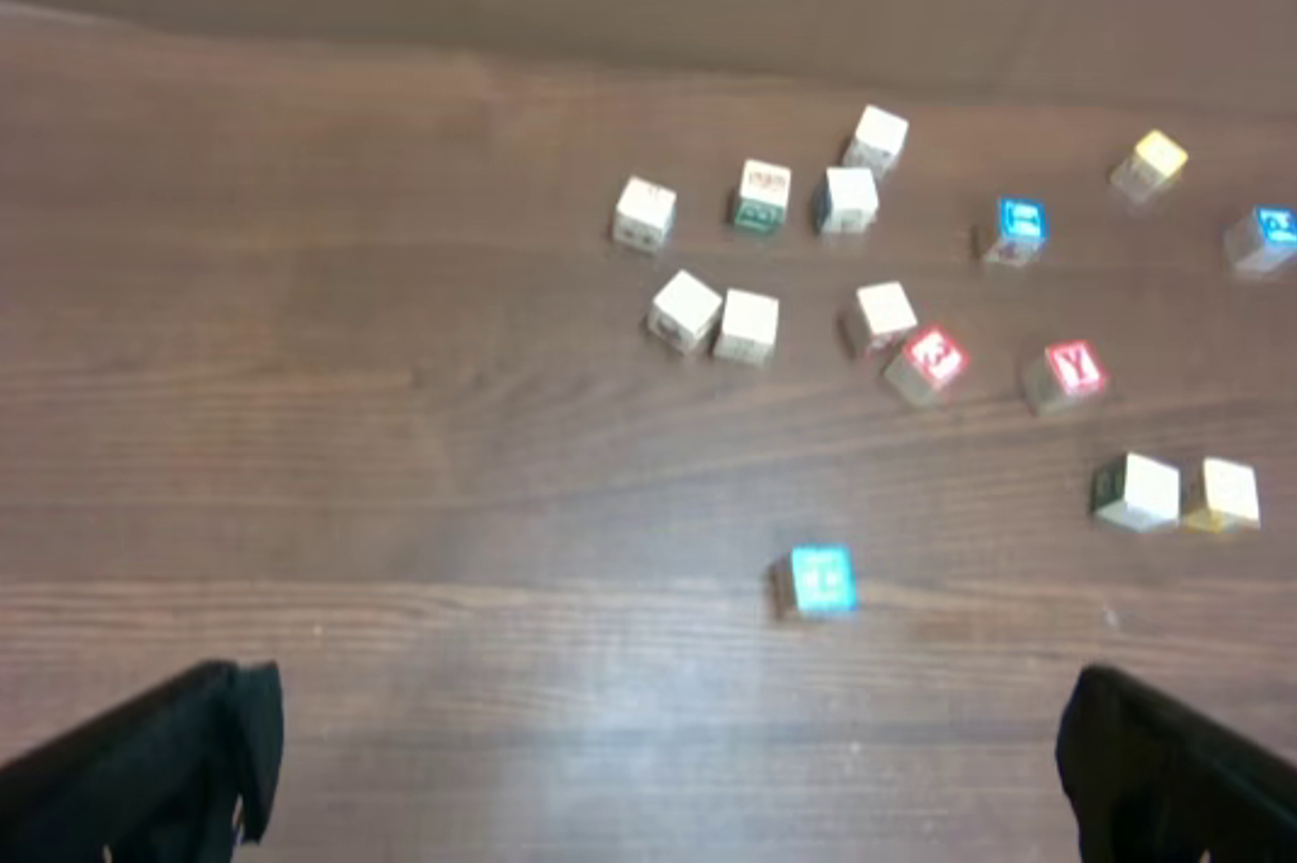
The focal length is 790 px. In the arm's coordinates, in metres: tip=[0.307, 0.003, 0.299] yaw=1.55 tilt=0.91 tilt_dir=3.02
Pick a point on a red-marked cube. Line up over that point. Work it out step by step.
Red-marked cube: pixel (924, 369)
Where the gripper would land: (554, 777)
Error right in the picture ≈ 0.203 m
Error up in the picture ≈ 0.218 m
Picture right, in the arm's axes = (cos(yaw), sin(yaw)) = (cos(1.55), sin(1.55)) = (0.021, 1.000)
Picture up, in the arm's axes = (-sin(yaw), cos(yaw)) = (-1.000, 0.021)
Move = error right × picture right + error up × picture up = 0.203 × (0.021, 1.000) + 0.218 × (-1.000, 0.021) = (-0.214, 0.208) m
New position = tip + move = (0.307, 0.003) + (-0.214, 0.208) = (0.093, 0.211) m
Distance to move = √((-0.214)² + 0.208²) = 0.298 m
Lined up to begin with (within 0.02 m)? 0.298 ≥ 0.02, so no
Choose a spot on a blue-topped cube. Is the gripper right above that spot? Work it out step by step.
Blue-topped cube: pixel (818, 583)
Where the gripper would land: (554, 777)
Error right in the picture ≈ 0.127 m
Error up in the picture ≈ 0.091 m
Picture right, in the arm's axes = (cos(yaw), sin(yaw)) = (cos(1.55), sin(1.55)) = (0.021, 1.000)
Picture up, in the arm's axes = (-sin(yaw), cos(yaw)) = (-1.000, 0.021)
Move = error right × picture right + error up × picture up = 0.127 × (0.021, 1.000) + 0.091 × (-1.000, 0.021) = (-0.088, 0.129) m
New position = tip + move = (0.307, 0.003) + (-0.088, 0.129) = (0.219, 0.132) m
Distance to move = √((-0.088)² + 0.129²) = 0.156 m
Lined up (within 0.02 m)? 0.156 ≥ 0.02, so no
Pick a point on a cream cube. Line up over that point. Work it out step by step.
Cream cube: pixel (682, 313)
Where the gripper would land: (554, 777)
Error right in the picture ≈ 0.059 m
Error up in the picture ≈ 0.245 m
Picture right, in the arm's axes = (cos(yaw), sin(yaw)) = (cos(1.55), sin(1.55)) = (0.021, 1.000)
Picture up, in the arm's axes = (-sin(yaw), cos(yaw)) = (-1.000, 0.021)
Move = error right × picture right + error up × picture up = 0.059 × (0.021, 1.000) + 0.245 × (-1.000, 0.021) = (-0.244, 0.064) m
New position = tip + move = (0.307, 0.003) + (-0.244, 0.064) = (0.063, 0.067) m
Distance to move = √((-0.244)² + 0.064²) = 0.252 m
Lined up to begin with (within 0.02 m)? 0.252 ≥ 0.02, so no
